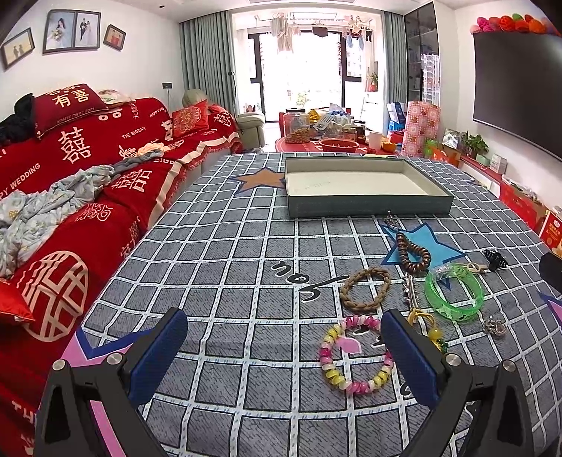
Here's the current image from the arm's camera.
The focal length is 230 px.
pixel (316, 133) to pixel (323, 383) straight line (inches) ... 58.9
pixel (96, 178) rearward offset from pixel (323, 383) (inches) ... 26.4
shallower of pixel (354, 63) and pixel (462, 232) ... pixel (462, 232)
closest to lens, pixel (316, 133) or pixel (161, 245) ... pixel (161, 245)
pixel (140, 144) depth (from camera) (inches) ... 60.3
